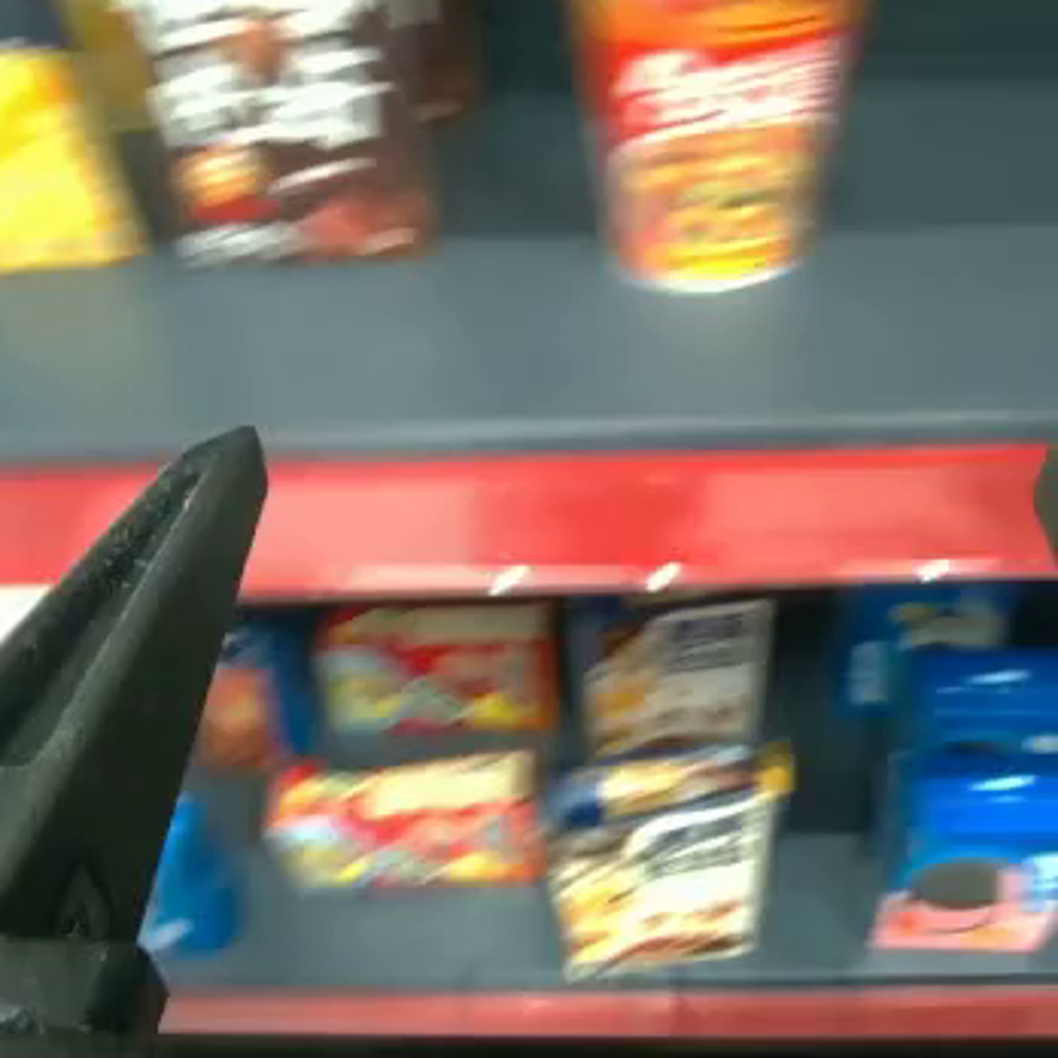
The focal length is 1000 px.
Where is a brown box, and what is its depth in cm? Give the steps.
Pixel: (278, 50)
Opposite edges: (157, 117), (411, 96)
Size in the image = sqrt((411 - 157)^2 + (117 - 96)^2) = 255 px
Physical size: about 9.2 cm
Distance from the camera = focal length * physical size / size in the image = 1000 * 9.2 / 255 = 36.1 cm
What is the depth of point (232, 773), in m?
0.696
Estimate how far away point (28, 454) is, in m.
0.313
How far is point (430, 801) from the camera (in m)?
0.601
